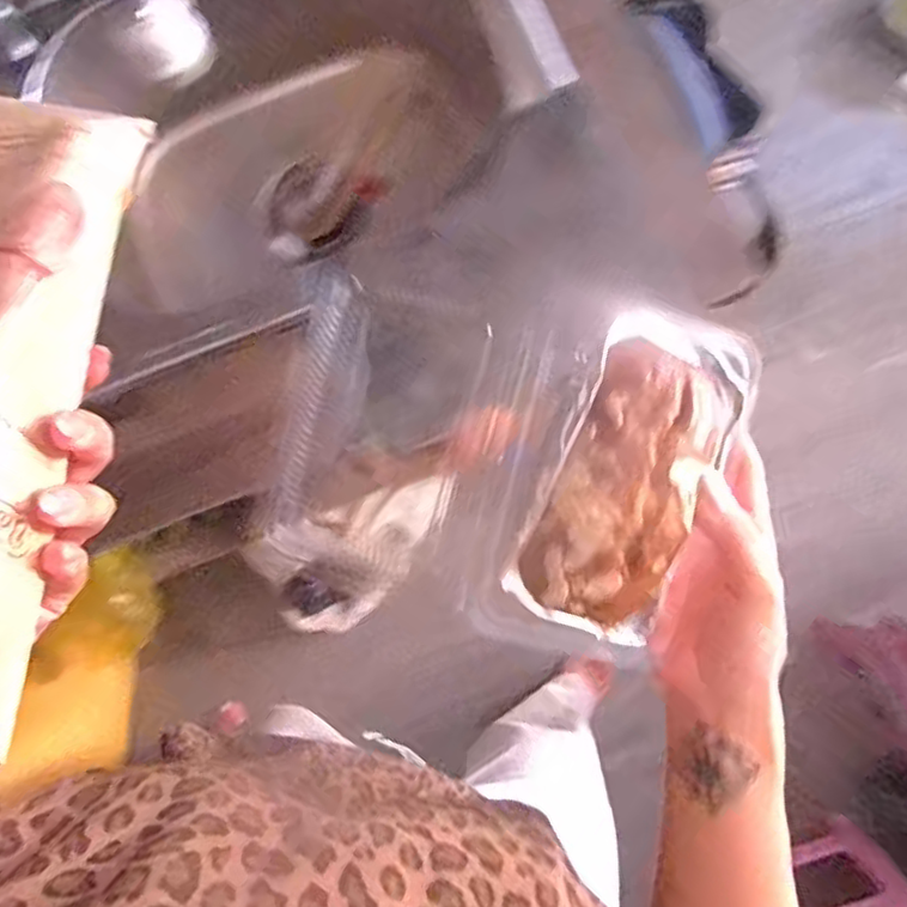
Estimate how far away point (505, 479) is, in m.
0.30
